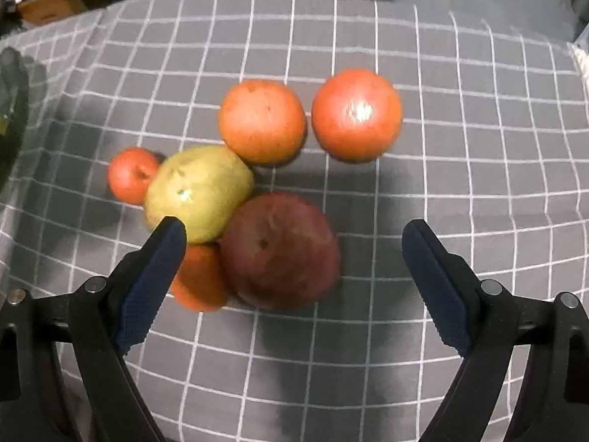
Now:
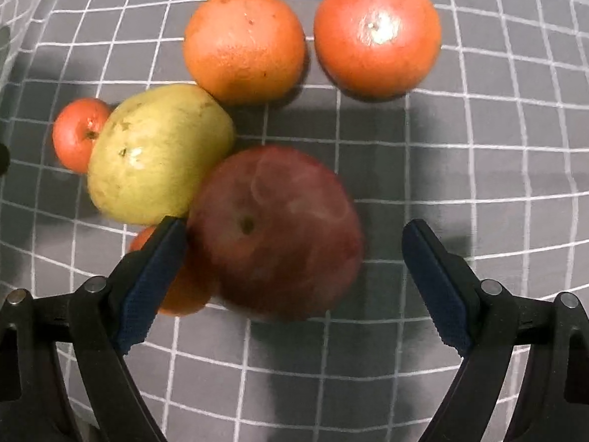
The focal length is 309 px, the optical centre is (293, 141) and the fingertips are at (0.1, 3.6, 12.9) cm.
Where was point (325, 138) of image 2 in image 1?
[316, 189]
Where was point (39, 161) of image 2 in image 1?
[84, 190]
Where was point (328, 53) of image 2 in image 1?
[320, 129]
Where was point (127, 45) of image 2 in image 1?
[164, 105]
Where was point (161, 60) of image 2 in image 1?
[193, 122]
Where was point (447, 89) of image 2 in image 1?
[410, 154]
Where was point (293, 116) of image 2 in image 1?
[294, 172]
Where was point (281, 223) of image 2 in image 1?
[287, 243]
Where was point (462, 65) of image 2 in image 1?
[423, 135]
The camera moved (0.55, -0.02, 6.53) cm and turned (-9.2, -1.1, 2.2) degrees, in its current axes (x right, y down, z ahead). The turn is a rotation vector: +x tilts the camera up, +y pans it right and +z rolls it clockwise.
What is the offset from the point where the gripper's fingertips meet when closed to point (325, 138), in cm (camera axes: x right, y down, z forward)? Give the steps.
In image 1: (316, 189)
Lens distortion: small
Corrected for the turn = (316, 189) rotated by (9.2, 1.1, -2.2) degrees = (323, 138)
Disparity in x = 323 - 325 = -2 px, too small to triangulate
Depth ≈ 16.9 cm
Right of the camera = (x - centre x) × depth / focal length = (325 - 293) × 16.9 / 309 = 1.8 cm
Down from the camera = (y - centre y) × depth / focal length = (138 - 141) × 16.9 / 309 = -0.2 cm
Offset = (right, down, depth) - fingertips = (1.8, -0.2, 16.9) - (0.1, 3.6, 12.9) = (1.7, -3.8, 4.0) cm
Between the fingers? no
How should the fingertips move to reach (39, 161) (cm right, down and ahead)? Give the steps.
In image 1: (84, 190)
Lens distortion: too large to triangulate
Depth ≈ 16.6 cm
Right of the camera ≈ -18.2 cm
Down from the camera ≈ 1.5 cm
Offset = (right, down, depth) - fingertips = (-18.2, 1.5, 16.6) - (0.1, 3.6, 12.9) = (-18.3, -2.1, 3.7) cm
Between the fingers? no
